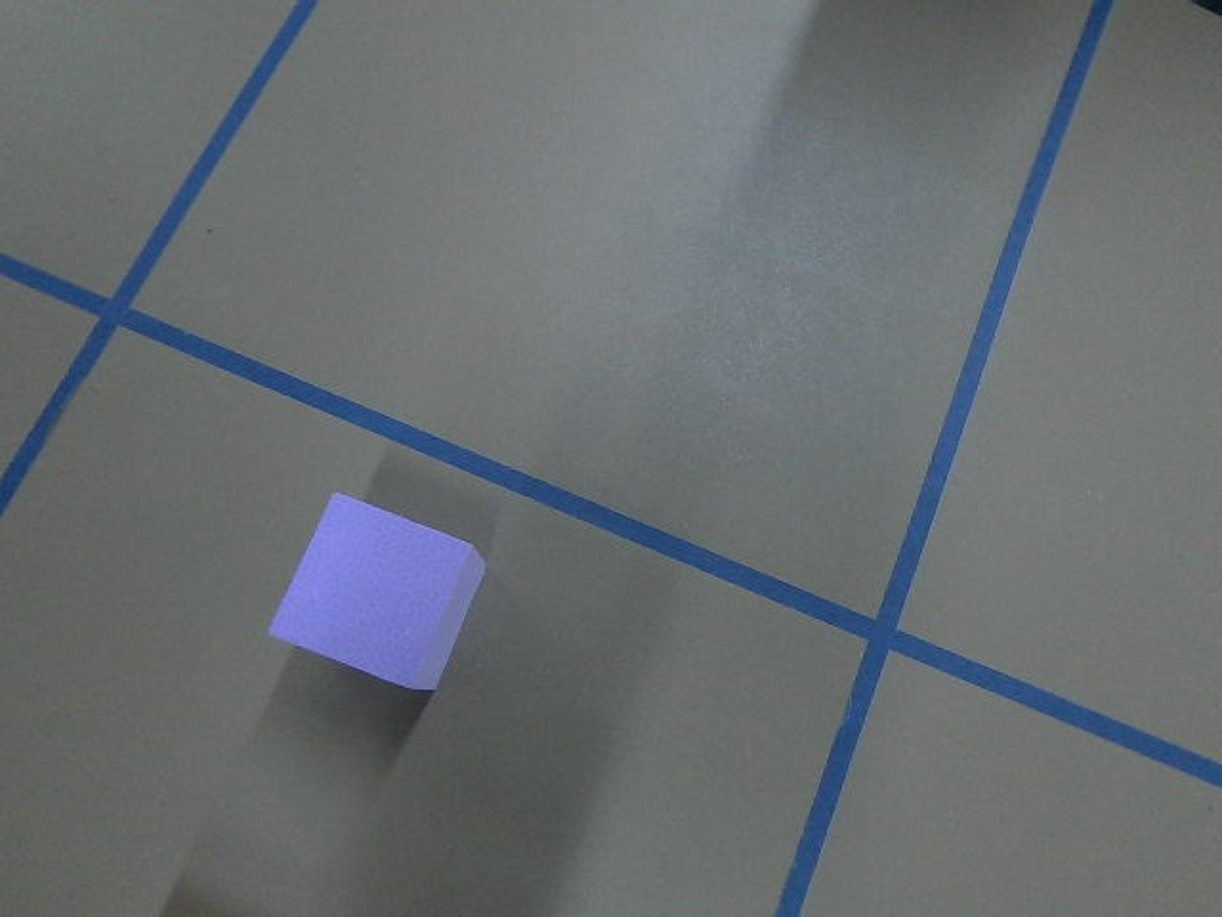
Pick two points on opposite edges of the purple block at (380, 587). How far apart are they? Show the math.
Real size ≈ 5.9 cm
Endpoints: (351, 664), (407, 520)
Size in the image = √((407 − 351)² + (664 − 520)²) = 155 px
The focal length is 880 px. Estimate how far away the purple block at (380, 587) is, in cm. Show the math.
Depth = focal length × real size ÷ size in the image = 880 × 5.9 ÷ 155 = 33.5 cm
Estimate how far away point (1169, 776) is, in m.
0.398
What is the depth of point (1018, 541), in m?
0.422
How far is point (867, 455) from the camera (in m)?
0.430
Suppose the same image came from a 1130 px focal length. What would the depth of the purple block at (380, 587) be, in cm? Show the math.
Depth = focal length × real size ÷ size in the image = 1130 × 5.9 ÷ 155 = 43.0 cm
